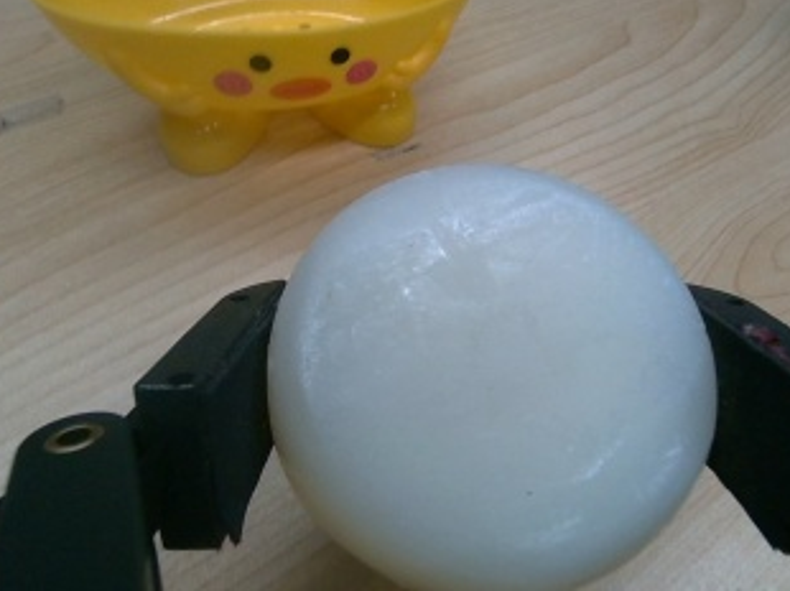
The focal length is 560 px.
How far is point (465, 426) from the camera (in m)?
0.070
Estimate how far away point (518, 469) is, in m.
0.068
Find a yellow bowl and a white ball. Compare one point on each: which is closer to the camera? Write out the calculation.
Yellow bowl: pixel (238, 49), depth ≈ 13.9 cm
White ball: pixel (493, 373), depth ≈ 7.2 cm
Comparison: 7.2 < 13.9
Closer to the camera: white ball
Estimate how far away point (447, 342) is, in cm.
7.3
